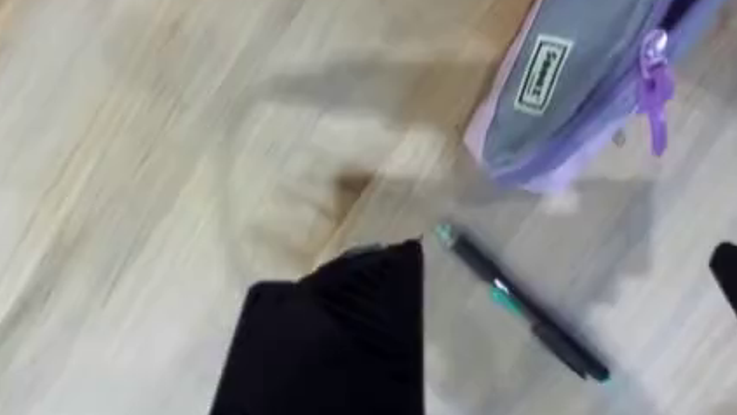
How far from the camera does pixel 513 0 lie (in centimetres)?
37.1

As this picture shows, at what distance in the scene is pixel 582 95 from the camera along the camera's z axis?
0.942ft

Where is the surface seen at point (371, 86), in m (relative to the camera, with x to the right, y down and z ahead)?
(0.003, -0.073, 0.382)

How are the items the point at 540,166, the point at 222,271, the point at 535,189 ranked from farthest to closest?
the point at 222,271 → the point at 535,189 → the point at 540,166

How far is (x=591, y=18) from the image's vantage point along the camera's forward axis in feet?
0.96

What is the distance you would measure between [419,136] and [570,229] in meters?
0.11

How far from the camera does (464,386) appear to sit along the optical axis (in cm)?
39.6

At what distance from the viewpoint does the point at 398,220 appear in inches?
15.31

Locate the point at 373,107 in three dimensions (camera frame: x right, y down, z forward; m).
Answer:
(0.004, -0.060, 0.383)

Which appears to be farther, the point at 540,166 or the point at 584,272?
the point at 584,272

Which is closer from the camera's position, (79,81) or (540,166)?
(540,166)

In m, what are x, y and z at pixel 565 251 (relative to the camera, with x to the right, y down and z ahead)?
(0.122, 0.028, 0.383)

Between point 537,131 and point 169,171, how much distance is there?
223 mm

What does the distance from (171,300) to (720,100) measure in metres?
0.36

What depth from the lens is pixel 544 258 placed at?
1.262ft

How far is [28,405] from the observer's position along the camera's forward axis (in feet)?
1.38

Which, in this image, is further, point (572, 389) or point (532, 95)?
point (572, 389)

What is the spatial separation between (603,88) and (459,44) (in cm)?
11.6

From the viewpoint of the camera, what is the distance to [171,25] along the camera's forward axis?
38.6cm

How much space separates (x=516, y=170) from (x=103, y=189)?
25.0 cm

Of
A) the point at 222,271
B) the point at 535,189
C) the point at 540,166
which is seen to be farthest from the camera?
the point at 222,271

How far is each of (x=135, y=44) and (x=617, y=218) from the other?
30.8cm

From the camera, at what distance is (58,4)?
1.279ft
